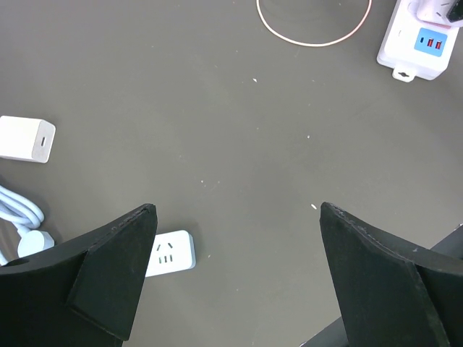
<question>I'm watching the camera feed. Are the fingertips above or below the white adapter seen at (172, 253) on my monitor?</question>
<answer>Above.</answer>
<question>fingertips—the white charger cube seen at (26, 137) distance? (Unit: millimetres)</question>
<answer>344</answer>
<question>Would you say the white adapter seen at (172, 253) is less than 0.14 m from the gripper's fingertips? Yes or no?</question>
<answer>No.</answer>
